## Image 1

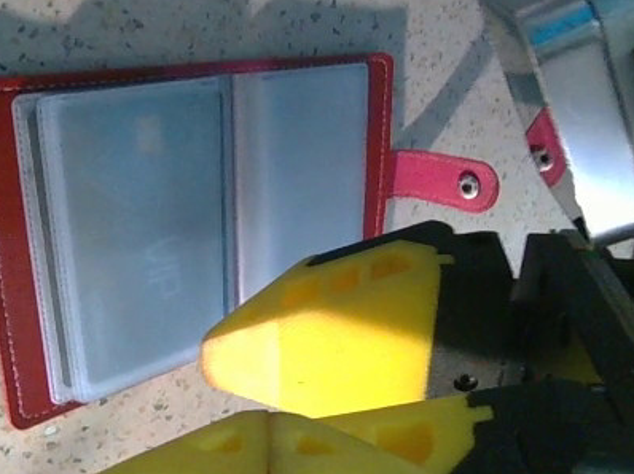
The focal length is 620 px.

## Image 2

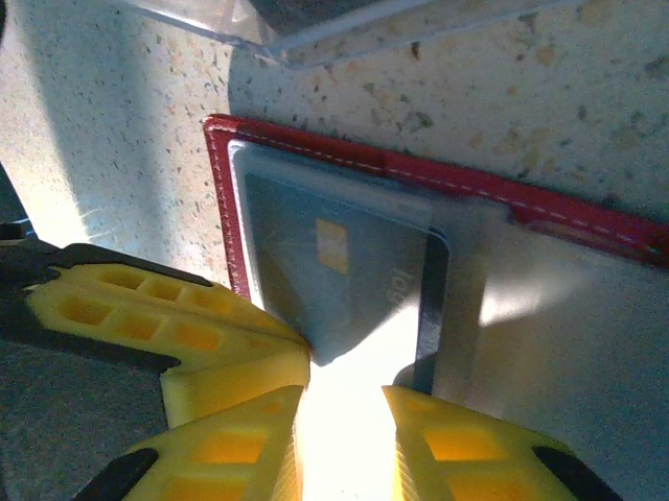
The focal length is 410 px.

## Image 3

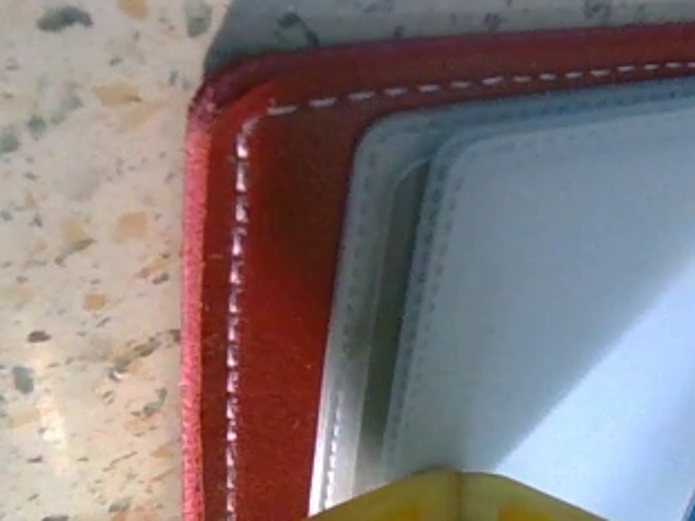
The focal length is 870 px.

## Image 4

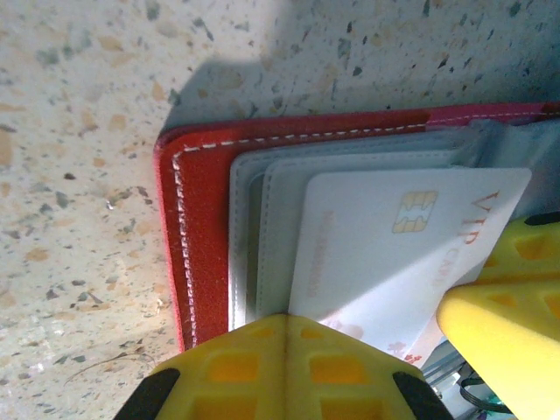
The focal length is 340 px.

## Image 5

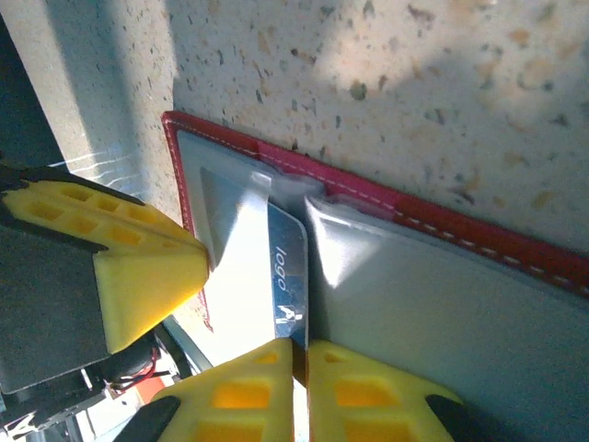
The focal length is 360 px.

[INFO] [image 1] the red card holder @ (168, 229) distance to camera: 19.1 cm
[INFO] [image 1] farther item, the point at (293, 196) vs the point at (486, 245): the point at (293, 196)
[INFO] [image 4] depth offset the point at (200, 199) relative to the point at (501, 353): -2.5 cm
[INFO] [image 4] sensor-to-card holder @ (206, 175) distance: 6.0 cm
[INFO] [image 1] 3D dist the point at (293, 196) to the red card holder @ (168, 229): 5.2 cm
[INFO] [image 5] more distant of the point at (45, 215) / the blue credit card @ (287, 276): the point at (45, 215)
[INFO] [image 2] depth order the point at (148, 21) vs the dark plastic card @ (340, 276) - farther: the point at (148, 21)
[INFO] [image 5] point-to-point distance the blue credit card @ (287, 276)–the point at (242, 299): 4.1 cm
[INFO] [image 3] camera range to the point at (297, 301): 7.2 cm
